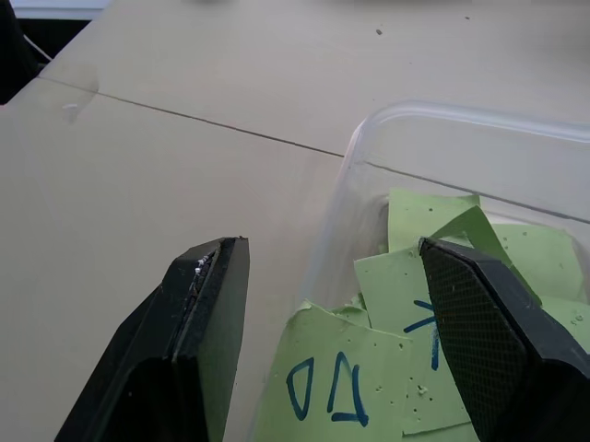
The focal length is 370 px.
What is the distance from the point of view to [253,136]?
24.7 cm

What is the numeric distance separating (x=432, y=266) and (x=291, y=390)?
79 millimetres

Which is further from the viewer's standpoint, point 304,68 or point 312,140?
point 304,68

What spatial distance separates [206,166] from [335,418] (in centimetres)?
16.9

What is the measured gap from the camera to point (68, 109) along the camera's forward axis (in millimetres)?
295

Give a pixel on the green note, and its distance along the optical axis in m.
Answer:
(331,396), 0.138 m

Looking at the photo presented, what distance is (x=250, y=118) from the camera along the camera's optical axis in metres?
0.255

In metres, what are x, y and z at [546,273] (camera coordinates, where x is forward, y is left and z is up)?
(0.157, -0.110, -0.022)

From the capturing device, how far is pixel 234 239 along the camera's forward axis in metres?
0.088

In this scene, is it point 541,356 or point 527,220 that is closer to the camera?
point 541,356

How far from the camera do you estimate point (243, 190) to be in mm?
225

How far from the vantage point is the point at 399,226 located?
17.1 centimetres

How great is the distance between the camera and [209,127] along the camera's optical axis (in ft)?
0.843

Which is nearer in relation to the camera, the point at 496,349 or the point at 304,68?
the point at 496,349

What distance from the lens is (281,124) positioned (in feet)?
0.813

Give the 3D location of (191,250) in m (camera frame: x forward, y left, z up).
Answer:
(0.087, 0.025, -0.007)
